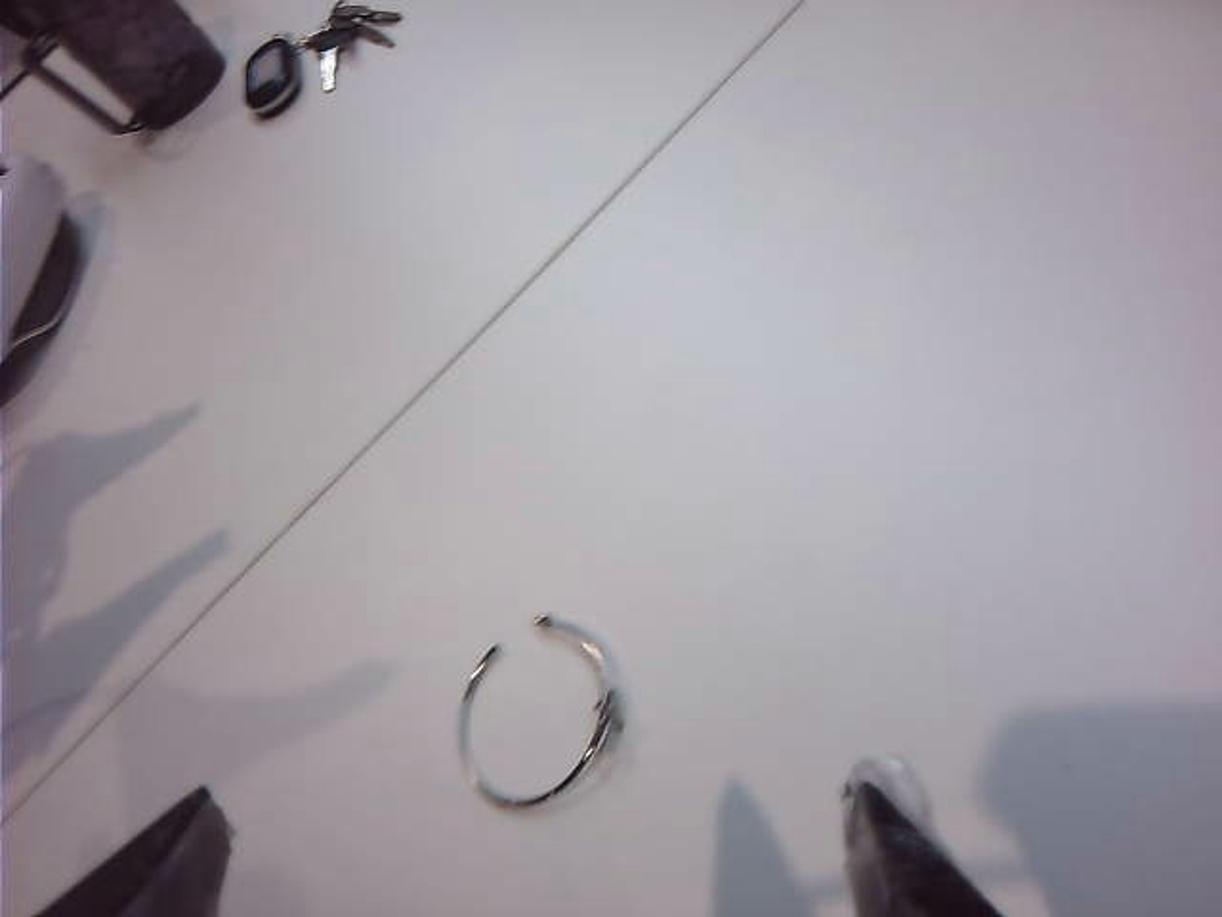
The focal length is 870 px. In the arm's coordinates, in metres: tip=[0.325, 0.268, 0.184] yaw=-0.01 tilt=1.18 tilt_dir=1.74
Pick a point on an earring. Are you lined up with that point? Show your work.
Earring: at (543, 713)
Going straight down, the gripper lands: below the picture
Gap right in the picture: about -0.078 m
Gap up in the picture: about 0.060 m
Picture right, in the arm's axes = (cos(yaw), sin(yaw)) = (cos(-0.01), sin(-0.01)) = (1.000, -0.010)
Picture up, in the arm's axes = (-sin(yaw), cos(yaw)) = (0.010, 1.000)
Move = gap right * picture right + gap up * picture up = -0.078 * (1.000, -0.010) + 0.060 * (0.010, 1.000) = (-0.077, 0.061) m
Target = tip + move = (0.325, 0.268) + (-0.077, 0.061) = (0.248, 0.329) m
Distance to move = sqrt((-0.077)^2 + 0.061^2) = 0.098 m
Lined up (within 0.02 m)? 0.098 >= 0.02, so no
